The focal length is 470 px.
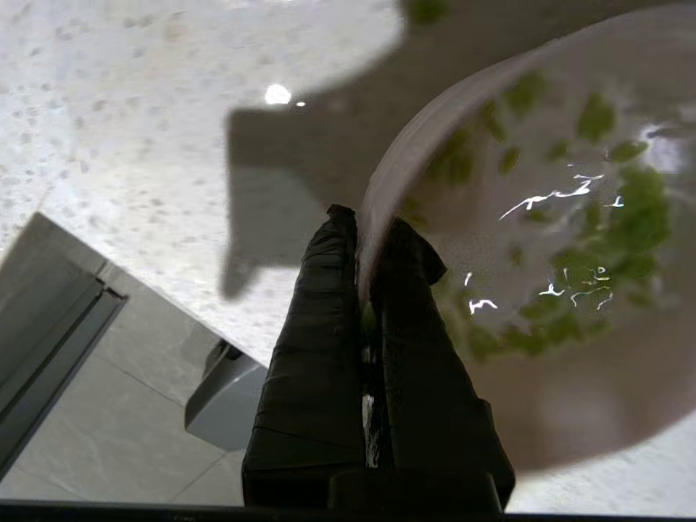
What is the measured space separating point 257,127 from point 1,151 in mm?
87

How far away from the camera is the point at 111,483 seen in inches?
61.74

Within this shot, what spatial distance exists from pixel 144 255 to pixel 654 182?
172 millimetres

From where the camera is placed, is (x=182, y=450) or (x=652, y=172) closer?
(x=652, y=172)

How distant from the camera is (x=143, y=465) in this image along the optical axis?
1.510 m

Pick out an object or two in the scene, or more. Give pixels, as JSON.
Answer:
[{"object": "bowl", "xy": [573, 407]}]

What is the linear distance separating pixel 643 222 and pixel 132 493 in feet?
6.135

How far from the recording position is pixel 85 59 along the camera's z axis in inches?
5.36

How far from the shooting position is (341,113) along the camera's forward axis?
0.146 m

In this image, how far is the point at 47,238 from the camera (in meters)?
0.168

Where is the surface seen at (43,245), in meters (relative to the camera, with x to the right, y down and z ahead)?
(-0.116, -0.006, 0.169)

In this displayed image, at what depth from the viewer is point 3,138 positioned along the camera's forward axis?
0.477 feet

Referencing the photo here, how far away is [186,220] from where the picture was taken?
0.161 m

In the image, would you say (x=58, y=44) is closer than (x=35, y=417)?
Yes

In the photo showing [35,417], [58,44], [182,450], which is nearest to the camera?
[58,44]

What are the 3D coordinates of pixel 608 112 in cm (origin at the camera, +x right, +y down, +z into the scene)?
(7.5, -4.3, 14.2)

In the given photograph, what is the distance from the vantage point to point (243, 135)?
14.8 cm

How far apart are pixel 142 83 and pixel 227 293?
0.078m
